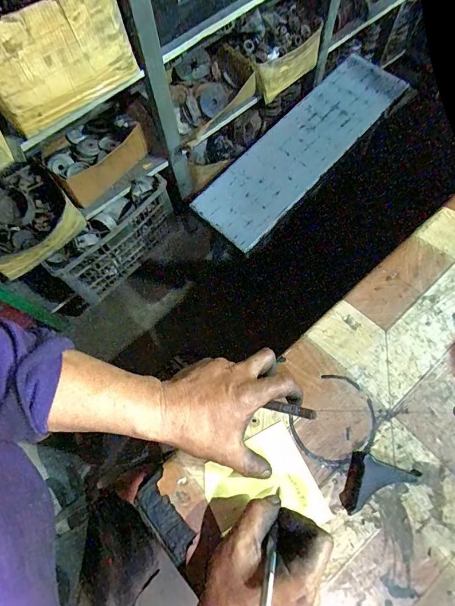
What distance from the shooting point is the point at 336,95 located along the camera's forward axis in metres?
1.01

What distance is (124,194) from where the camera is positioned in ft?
3.24

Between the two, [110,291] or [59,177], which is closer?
[59,177]

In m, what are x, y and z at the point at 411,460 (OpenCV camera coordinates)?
(0.190, 0.163, 0.361)

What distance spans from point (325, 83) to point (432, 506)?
43.32 inches

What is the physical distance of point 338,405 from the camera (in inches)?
14.87

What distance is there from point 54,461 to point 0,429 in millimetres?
208

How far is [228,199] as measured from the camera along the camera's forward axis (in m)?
0.90

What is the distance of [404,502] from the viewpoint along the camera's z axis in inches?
13.79

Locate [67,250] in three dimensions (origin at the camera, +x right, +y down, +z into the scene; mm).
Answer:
(-435, -143, 952)

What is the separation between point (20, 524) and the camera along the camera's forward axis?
0.901 ft

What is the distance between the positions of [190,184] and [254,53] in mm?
409

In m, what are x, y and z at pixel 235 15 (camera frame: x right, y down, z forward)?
(0.018, -0.681, 0.826)

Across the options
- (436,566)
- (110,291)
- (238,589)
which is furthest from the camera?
(110,291)

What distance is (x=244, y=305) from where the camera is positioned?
1.34m

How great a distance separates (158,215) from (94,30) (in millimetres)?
492

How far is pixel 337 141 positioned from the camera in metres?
0.96

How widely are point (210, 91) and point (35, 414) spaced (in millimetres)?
1013

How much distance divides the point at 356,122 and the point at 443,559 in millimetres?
1003

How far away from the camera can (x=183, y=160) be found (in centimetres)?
106.0

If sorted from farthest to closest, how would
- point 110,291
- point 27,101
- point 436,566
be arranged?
point 110,291 > point 27,101 > point 436,566

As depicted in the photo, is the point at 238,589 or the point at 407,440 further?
the point at 407,440

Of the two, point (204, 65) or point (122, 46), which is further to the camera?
point (204, 65)
